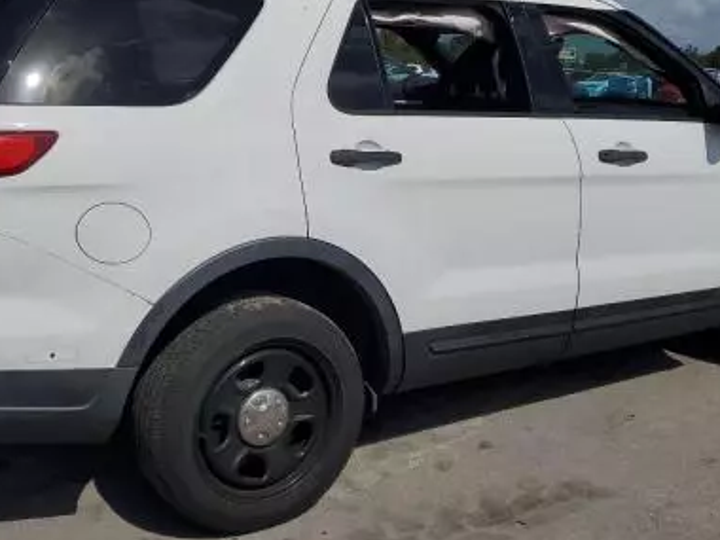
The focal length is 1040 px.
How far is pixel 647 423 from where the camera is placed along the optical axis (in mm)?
4512

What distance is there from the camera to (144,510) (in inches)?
140

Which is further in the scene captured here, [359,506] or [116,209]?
[359,506]

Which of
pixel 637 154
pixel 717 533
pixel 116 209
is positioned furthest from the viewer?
pixel 637 154

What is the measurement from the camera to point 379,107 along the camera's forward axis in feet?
11.5

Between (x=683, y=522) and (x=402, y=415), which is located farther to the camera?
(x=402, y=415)

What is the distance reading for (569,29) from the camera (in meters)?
4.23

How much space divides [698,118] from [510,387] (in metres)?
1.48

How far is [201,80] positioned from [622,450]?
89.8 inches

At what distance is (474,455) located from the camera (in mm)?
4105

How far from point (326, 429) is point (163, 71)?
1298mm

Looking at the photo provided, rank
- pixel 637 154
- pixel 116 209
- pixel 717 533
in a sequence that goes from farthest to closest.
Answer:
pixel 637 154
pixel 717 533
pixel 116 209

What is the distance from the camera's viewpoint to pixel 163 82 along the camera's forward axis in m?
3.09

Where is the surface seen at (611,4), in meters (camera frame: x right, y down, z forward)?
(1.06, -1.12, 4.37)

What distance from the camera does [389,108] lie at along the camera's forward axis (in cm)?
353

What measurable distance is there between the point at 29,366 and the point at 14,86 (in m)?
0.79

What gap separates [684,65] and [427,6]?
133 centimetres

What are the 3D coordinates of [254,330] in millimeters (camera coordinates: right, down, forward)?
(-326, 187, 3205)

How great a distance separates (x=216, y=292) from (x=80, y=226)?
0.55 meters

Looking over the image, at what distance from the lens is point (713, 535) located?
11.4 ft

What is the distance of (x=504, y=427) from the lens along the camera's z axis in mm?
4409

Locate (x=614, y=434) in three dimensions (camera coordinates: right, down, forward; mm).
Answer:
(1062, 686, 4371)
